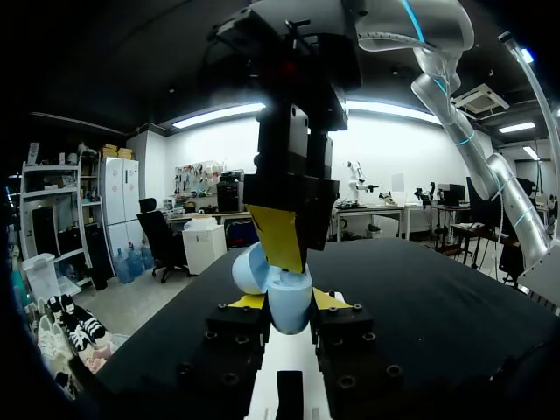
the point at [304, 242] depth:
0.3 feet.
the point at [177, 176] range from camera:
10.3 feet.
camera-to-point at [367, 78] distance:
7.5 feet.
